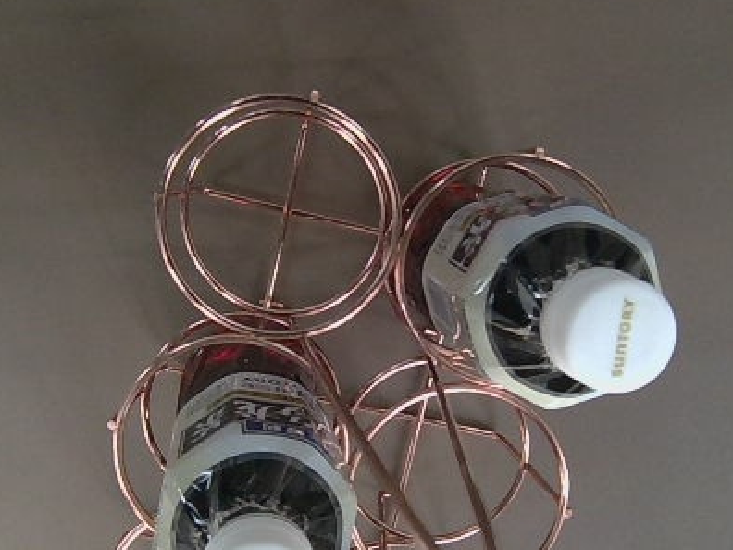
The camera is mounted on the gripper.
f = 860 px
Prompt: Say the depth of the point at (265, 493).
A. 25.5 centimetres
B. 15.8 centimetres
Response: A

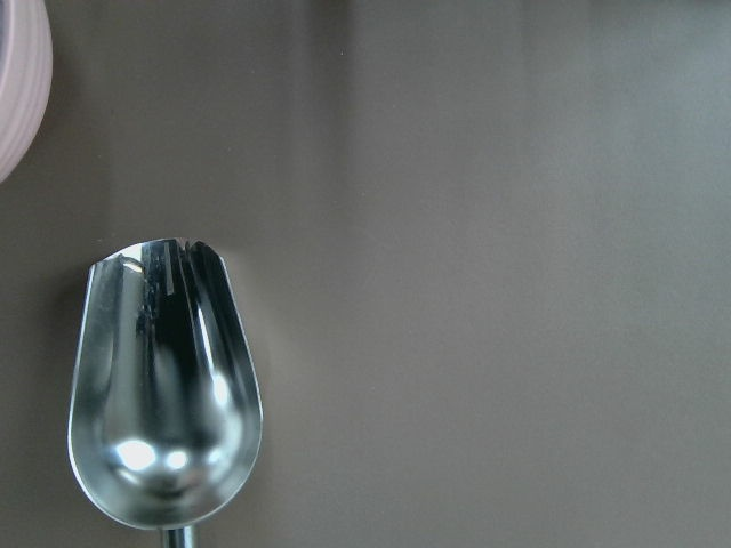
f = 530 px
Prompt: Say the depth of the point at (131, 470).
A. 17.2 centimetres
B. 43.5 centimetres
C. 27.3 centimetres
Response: C

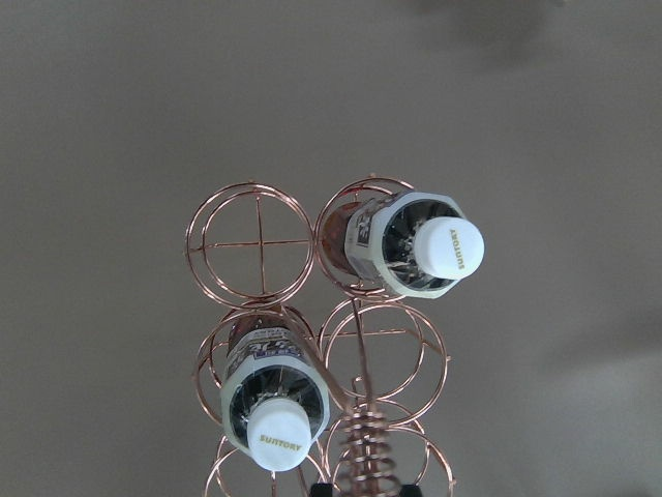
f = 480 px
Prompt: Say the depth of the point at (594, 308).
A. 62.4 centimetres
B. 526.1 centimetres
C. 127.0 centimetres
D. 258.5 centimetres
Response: A

